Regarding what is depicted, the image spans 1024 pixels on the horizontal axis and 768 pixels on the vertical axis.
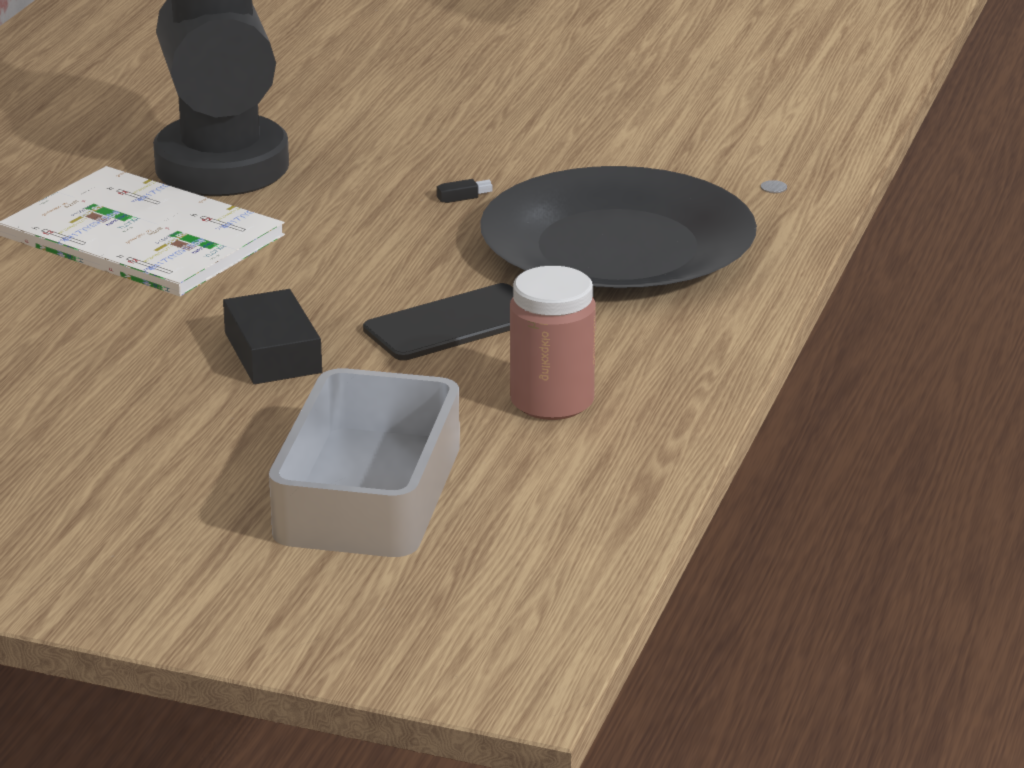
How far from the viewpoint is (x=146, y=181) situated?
265.3 centimetres

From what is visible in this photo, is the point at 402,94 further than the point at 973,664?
No

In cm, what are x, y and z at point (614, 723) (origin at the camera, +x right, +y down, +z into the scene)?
(11.6, 38.6, 313.7)

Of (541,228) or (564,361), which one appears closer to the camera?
(564,361)

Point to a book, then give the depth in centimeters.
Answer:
[142,230], 256.0 centimeters

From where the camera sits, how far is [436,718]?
191.9cm

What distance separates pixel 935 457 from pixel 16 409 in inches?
65.61

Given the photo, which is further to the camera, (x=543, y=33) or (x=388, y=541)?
(x=543, y=33)

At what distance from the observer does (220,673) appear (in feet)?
6.45

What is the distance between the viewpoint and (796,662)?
10.633 ft

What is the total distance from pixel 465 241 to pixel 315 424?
0.42 meters

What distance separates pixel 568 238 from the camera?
2.56 m

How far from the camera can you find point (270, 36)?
118.38 inches

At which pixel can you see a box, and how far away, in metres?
[272,336], 2.335 metres

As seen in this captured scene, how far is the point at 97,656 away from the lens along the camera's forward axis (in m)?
1.99

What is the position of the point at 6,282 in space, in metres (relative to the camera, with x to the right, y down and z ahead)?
(-0.457, -0.092, 2.498)

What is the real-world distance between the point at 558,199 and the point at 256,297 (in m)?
0.36

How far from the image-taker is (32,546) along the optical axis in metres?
2.11

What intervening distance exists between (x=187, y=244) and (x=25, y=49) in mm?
548
